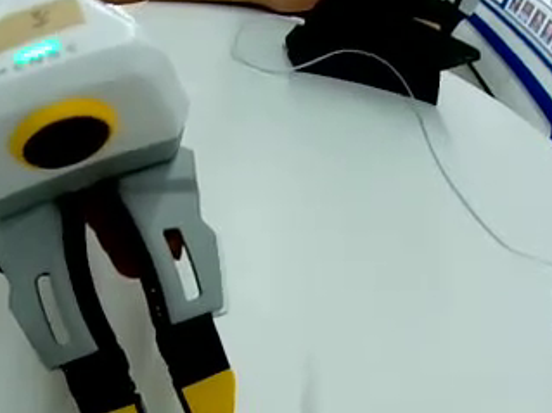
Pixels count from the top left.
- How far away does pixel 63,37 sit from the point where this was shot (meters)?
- 0.065 meters.
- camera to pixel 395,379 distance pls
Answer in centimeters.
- 22.8 centimeters.
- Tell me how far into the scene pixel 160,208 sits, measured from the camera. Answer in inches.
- 5.0 inches.
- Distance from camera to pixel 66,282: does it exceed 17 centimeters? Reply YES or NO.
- NO.
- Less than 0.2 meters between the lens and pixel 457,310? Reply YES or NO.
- NO.
